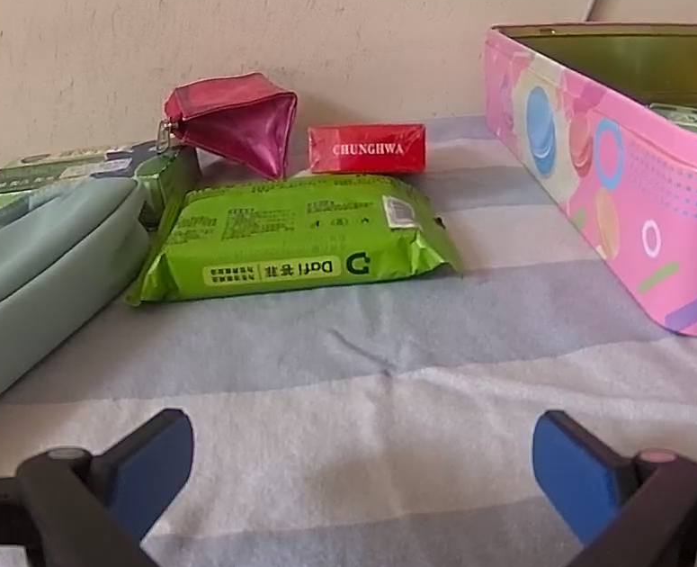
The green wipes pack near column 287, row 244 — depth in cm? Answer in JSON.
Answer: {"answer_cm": 26.1}
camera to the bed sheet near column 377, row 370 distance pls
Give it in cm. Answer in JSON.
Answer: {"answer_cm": 22.2}
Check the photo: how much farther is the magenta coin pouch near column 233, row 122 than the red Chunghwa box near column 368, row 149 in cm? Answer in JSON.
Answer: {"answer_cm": 6.4}
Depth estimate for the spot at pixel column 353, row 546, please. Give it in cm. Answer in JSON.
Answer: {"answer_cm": 15.9}
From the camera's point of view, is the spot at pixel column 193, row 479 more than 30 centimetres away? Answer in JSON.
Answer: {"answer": false}
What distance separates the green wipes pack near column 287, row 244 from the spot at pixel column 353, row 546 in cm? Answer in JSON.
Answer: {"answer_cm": 13.3}
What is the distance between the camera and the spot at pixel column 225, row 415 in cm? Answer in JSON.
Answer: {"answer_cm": 20.7}
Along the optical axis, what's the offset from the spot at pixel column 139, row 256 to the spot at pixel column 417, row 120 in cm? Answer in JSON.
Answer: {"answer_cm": 21.4}
